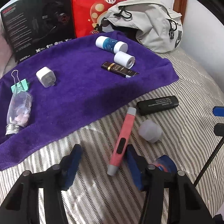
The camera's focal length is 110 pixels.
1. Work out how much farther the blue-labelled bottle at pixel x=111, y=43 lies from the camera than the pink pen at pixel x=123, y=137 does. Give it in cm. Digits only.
8.7
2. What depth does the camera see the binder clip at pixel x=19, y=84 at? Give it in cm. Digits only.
14.6
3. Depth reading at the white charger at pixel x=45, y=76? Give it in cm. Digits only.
14.7
